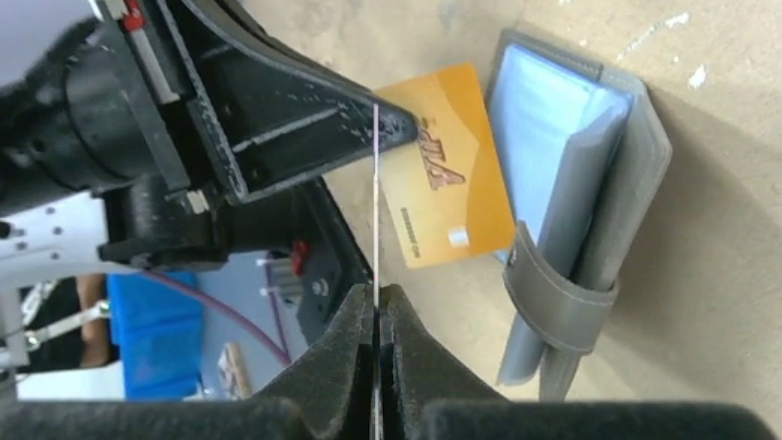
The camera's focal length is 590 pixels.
Can you confirm the jaws are lined up with the orange-gold card at (443, 186) to within 4cm?
No.
Relative to the TCP, is the grey card holder at (560, 310) off to the right?
Yes.
How far is the orange-gold card at (443, 186) in front of your fingers, counting only the direction they point?
10.3cm.
What is the projected distance from the fingertips to the grey card holder at (560, 310) along the approach direction?
0.8cm.
